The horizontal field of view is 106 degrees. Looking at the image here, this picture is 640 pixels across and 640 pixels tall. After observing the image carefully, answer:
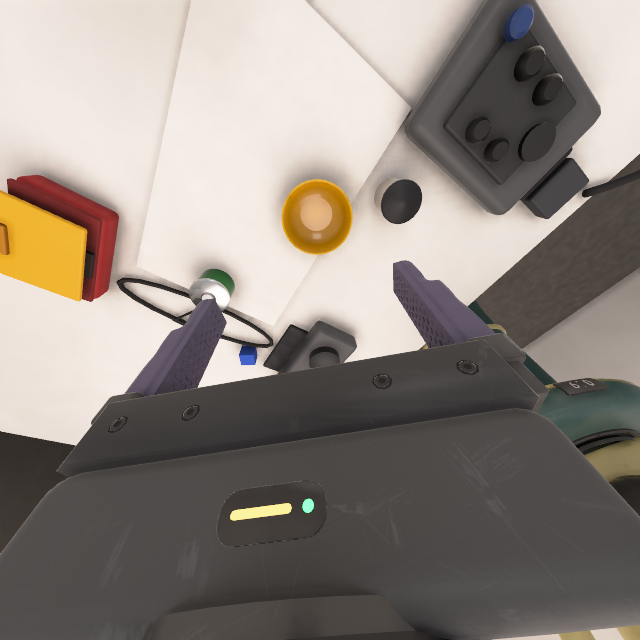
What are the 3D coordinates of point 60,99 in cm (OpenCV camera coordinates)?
(-34.0, -28.9, 31.3)

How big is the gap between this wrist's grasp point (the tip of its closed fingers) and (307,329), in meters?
0.407

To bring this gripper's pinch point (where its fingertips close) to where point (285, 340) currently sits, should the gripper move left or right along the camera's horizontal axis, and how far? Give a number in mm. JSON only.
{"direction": "left", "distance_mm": 71}

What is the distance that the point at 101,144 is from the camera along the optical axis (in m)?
0.342

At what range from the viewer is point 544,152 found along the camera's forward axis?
32.3 cm

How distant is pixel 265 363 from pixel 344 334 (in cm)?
21.4

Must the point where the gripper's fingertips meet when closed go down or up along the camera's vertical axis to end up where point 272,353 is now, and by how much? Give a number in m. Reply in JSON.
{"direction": "down", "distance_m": 0.098}

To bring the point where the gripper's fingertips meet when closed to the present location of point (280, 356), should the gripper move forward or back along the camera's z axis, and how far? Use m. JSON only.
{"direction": "forward", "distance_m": 0.434}

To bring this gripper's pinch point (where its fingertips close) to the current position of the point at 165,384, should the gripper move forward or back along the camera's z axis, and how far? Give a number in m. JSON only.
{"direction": "back", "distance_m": 0.055}

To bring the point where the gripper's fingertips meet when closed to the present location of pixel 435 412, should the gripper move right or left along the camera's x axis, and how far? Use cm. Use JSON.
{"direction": "right", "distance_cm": 3.4}

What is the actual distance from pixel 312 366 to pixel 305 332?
0.078 m

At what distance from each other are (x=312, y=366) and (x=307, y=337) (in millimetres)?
65

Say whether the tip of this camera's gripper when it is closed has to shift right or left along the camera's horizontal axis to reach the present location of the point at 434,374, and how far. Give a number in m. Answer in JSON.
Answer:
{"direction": "right", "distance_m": 0.037}

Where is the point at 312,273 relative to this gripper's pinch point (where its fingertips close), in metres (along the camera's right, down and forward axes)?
(-0.005, -0.076, 0.323)

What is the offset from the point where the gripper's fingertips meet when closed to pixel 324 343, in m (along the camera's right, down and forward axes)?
(0.019, 0.068, 0.373)

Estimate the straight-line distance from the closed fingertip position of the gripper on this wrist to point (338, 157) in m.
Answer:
0.313

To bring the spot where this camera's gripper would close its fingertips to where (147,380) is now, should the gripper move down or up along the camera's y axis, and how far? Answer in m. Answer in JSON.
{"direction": "down", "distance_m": 0.041}

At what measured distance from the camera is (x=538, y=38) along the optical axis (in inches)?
10.72

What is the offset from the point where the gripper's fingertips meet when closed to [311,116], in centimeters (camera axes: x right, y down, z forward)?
(-0.2, -26.6, 18.0)

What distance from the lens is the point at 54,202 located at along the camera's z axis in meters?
0.337
